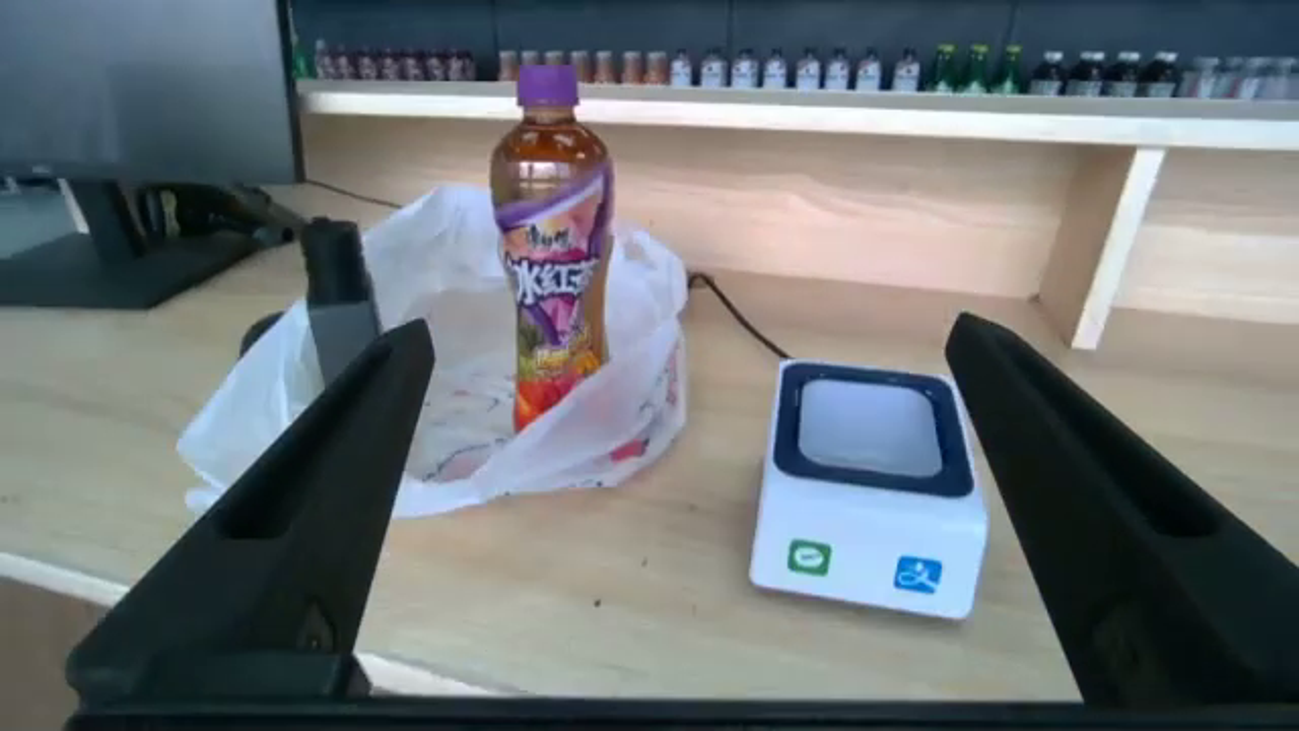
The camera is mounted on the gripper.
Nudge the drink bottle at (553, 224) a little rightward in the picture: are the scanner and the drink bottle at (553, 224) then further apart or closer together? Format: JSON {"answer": "closer together"}
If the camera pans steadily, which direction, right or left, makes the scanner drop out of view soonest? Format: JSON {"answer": "left"}
